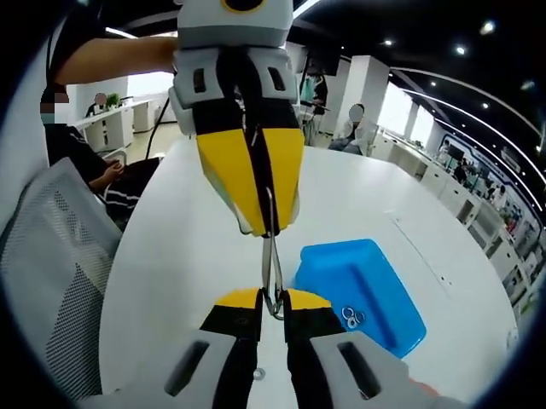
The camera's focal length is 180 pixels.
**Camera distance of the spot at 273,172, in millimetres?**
approx. 76 millimetres

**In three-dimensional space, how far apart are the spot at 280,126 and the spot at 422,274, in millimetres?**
approx. 383 millimetres

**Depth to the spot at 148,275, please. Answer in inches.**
approx. 7.0 inches

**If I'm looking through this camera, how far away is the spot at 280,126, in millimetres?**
approx. 81 millimetres

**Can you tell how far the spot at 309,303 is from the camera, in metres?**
approx. 0.086 metres

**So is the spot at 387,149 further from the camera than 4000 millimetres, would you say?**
nope

